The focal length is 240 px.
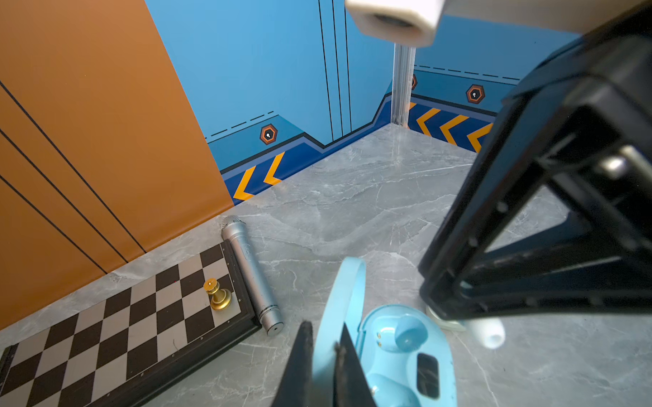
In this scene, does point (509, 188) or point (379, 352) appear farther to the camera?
point (379, 352)

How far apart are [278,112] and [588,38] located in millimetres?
546

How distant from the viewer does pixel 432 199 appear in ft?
1.663

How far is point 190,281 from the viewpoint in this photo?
38.2 cm

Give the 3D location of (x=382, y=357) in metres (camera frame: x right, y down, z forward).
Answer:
(0.024, 0.062, 0.106)

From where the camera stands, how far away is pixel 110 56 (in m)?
0.352

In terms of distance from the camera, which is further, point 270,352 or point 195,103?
point 195,103

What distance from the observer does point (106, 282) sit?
446 mm

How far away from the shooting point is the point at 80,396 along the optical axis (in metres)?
0.283

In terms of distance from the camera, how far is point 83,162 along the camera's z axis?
15.27 inches

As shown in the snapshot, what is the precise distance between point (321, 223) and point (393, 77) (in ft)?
1.716

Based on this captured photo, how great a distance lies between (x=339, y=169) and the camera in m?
0.627

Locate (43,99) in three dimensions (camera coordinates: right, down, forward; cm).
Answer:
(-40.0, -13.8, 33.1)

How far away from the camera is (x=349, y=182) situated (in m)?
0.582

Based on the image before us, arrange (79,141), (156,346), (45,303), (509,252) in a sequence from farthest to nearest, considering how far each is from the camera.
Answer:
1. (45,303)
2. (79,141)
3. (156,346)
4. (509,252)

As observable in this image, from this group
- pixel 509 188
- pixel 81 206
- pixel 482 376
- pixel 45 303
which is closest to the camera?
pixel 509 188

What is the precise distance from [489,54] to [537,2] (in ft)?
2.078

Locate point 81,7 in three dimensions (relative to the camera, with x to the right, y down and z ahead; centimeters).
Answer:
(-33.2, -24.9, 31.5)

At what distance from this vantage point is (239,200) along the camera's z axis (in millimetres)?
601

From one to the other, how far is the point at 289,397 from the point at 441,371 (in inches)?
2.81

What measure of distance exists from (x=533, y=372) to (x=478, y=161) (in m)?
0.326

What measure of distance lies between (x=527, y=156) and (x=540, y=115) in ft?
0.037

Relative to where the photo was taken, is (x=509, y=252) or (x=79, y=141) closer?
(x=509, y=252)
